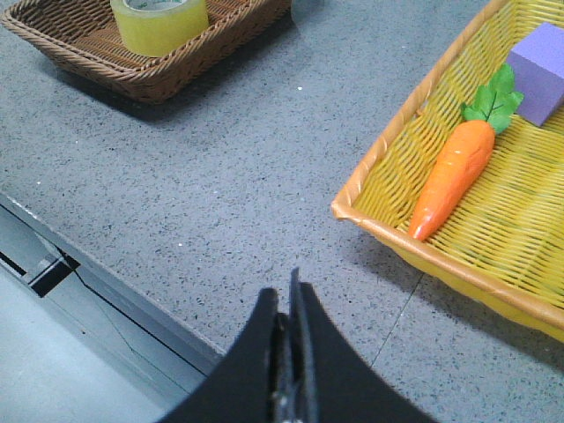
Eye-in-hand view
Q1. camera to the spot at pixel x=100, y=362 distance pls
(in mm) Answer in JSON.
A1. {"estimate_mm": 1099}

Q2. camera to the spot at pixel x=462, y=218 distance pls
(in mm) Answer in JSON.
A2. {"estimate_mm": 359}

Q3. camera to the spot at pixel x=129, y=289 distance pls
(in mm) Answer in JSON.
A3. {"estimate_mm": 341}

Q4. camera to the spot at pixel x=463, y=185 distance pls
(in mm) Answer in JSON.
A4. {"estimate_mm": 355}

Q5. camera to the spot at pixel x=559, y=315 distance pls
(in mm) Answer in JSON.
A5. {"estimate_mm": 241}

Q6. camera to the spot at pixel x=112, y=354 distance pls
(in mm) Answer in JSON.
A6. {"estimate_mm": 1107}

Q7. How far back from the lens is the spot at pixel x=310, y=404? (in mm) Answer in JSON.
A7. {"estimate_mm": 66}

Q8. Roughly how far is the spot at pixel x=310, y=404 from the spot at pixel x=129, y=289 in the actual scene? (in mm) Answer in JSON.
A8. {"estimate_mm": 302}

